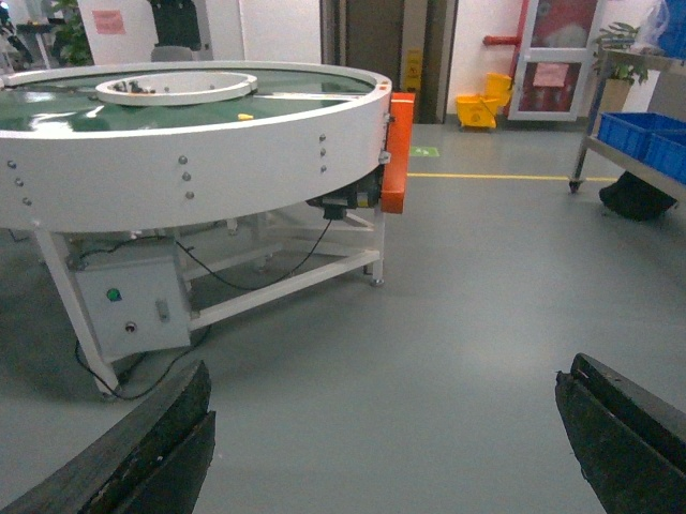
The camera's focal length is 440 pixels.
Which is nearer to us in this shot, the spot at pixel <382, 274> or the spot at pixel <219, 352>?
The spot at pixel <219, 352>, by the look of it.
Quick one: the spot at pixel <140, 363> or the spot at pixel <77, 472>, which is farther out from the camera?
The spot at pixel <140, 363> is more distant.
Compute the depth of the spot at pixel <157, 365> in camera coordinates.
149 centimeters or so.
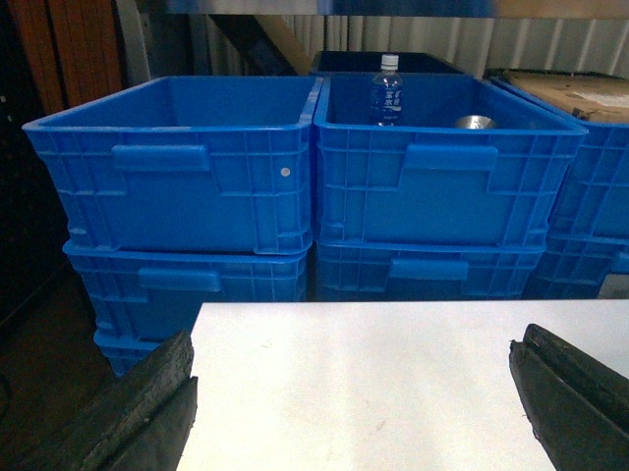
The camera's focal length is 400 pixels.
Which is nearer to us in this shot, the spot at pixel <54, 63> or the spot at pixel <92, 295>?
The spot at pixel <92, 295>, by the look of it.
Quick one: the spot at pixel <321, 381> or the spot at pixel <37, 16>, which is farther out from the camera?
The spot at pixel <37, 16> is more distant.
Compute the depth of the spot at pixel <291, 292> in camera coordinates.
52 centimeters or so.
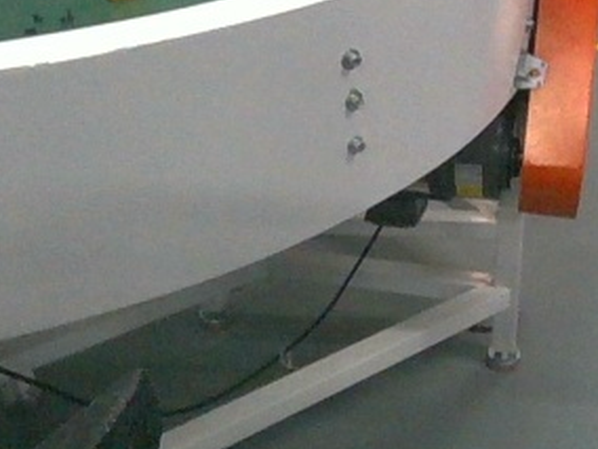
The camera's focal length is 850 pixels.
Which is nearer to us in this shot, the spot at pixel <41, 315> or the spot at pixel <535, 26>?
The spot at pixel <41, 315>, by the look of it.
Quick one: the spot at pixel <405, 32> or the spot at pixel <550, 108>, which is farther out from the camera?
The spot at pixel <550, 108> is more distant.
Compute the depth of the spot at pixel <369, 41> in camera coordinates.
78 centimeters or so.
